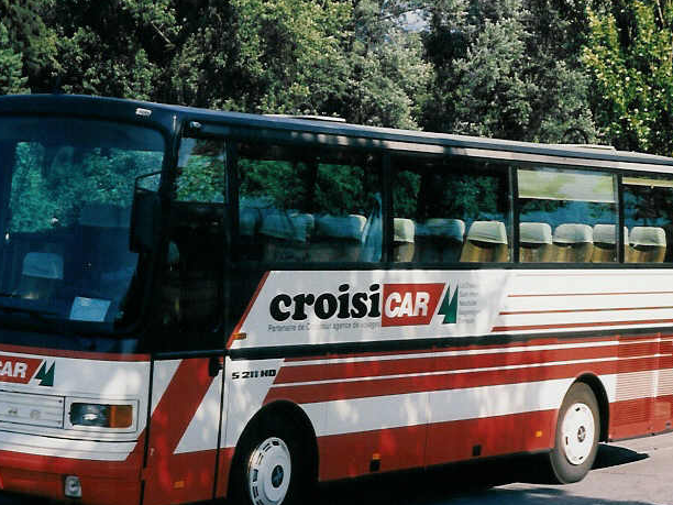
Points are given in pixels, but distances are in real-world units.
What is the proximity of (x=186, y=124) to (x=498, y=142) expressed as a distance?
4.31 m

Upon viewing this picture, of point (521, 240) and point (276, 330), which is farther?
point (521, 240)

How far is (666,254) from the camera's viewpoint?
16.3 m

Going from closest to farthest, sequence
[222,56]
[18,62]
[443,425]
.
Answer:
[443,425] < [222,56] < [18,62]

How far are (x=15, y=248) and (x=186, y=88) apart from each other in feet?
126

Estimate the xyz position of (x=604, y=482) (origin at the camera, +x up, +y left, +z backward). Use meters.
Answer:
(-2.33, -2.72, -14.97)

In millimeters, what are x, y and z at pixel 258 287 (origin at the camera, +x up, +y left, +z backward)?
(-269, 592, -11213)

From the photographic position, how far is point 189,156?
10773 millimetres

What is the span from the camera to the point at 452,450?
13333 mm

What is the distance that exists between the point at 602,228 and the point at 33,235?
22.7 ft

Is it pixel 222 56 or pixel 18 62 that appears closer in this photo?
pixel 222 56

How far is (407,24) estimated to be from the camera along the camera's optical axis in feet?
186

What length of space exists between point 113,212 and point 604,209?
6709 mm

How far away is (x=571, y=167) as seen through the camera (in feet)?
49.5

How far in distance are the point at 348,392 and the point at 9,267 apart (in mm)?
3123

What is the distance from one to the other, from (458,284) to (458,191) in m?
0.87

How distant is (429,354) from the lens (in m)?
13.0

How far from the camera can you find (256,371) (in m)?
11.1

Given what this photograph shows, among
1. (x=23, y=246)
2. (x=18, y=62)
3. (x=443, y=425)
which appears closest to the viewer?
(x=23, y=246)

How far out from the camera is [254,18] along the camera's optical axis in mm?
48127

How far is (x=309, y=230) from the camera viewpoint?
463 inches

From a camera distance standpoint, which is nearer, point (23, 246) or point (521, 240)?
point (23, 246)

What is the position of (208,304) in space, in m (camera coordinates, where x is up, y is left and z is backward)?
(-0.38, 0.94, -10.73)
